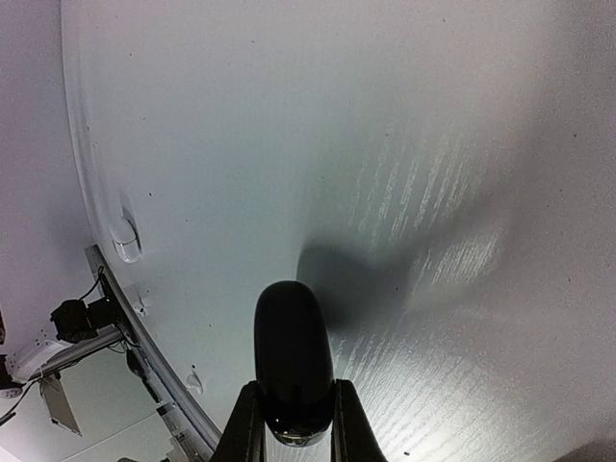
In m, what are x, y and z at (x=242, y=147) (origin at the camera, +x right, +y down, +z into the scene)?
(-0.023, -0.033, 0.126)

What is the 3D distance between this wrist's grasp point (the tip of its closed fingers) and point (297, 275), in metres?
0.049

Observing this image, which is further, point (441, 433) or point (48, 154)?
point (48, 154)

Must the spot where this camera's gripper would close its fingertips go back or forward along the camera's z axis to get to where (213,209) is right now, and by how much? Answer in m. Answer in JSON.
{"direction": "forward", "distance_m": 0.069}

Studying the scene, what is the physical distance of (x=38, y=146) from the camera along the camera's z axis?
54.5 centimetres

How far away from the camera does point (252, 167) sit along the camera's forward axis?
0.412ft

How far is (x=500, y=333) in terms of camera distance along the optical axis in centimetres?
7.2

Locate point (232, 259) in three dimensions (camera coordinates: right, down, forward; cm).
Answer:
(-3.5, 1.4, 16.4)

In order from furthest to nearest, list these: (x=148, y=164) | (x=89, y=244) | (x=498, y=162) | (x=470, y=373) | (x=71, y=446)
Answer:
(x=71, y=446) → (x=89, y=244) → (x=148, y=164) → (x=470, y=373) → (x=498, y=162)

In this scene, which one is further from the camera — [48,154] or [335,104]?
[48,154]

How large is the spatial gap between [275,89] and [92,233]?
2.654 ft

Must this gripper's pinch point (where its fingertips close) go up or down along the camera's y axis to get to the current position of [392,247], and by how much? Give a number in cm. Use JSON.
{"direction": "up", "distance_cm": 4.8}

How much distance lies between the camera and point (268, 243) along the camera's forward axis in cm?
13.5

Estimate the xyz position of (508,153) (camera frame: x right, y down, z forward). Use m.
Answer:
(0.043, -0.016, 0.058)

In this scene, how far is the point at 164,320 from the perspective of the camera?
0.365m

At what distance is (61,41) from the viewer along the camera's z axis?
1.568ft

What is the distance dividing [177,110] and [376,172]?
0.401 ft

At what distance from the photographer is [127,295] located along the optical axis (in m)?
0.558

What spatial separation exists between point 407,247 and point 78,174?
2.609 ft

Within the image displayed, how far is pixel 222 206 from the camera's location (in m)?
0.153

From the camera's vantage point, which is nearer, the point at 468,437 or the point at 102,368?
the point at 468,437

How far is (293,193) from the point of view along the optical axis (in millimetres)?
113

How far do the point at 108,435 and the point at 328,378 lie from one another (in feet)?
7.107

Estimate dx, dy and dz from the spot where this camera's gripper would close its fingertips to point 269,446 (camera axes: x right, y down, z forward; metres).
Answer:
(-0.027, 0.138, 0.157)

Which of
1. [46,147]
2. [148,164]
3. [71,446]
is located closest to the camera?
[148,164]

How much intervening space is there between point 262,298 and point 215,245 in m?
0.079

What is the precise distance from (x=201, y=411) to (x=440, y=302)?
47.4cm
